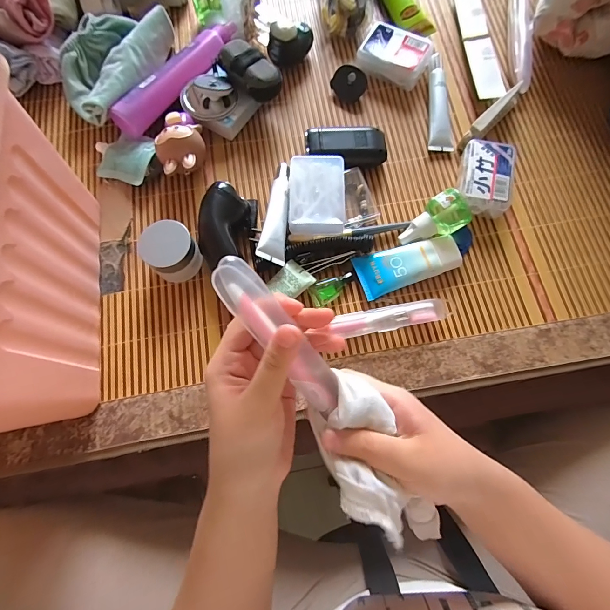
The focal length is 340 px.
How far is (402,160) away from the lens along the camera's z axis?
1.409ft

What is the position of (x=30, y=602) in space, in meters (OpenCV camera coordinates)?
(-0.252, 0.272, 0.313)

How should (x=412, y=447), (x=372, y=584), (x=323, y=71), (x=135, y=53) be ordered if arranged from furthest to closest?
(x=323, y=71)
(x=135, y=53)
(x=372, y=584)
(x=412, y=447)

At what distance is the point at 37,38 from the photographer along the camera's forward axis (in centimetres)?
41.3

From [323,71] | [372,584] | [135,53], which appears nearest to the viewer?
[372,584]

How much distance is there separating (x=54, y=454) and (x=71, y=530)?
0.265ft

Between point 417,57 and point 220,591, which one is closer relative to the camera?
point 220,591

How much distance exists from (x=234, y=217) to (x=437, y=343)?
0.254 m

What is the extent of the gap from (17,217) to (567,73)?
2.097 feet

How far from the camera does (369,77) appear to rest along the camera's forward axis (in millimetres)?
454

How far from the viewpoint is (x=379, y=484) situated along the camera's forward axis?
21.7 centimetres

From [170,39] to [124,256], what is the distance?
0.993ft

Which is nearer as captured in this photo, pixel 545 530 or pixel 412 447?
pixel 412 447

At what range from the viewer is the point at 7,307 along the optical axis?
0.778ft

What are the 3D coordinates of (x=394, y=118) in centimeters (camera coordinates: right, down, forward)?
(11.6, -24.3, 44.4)

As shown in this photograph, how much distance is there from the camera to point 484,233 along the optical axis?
0.400m

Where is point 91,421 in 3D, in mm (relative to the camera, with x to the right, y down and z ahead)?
(-212, 115, 338)

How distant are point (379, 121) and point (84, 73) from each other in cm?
37.0

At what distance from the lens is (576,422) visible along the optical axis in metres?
0.420

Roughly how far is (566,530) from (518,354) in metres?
0.155

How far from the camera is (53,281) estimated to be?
30.2 centimetres

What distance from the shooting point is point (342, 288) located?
38.2 centimetres

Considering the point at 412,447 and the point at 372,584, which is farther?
the point at 372,584
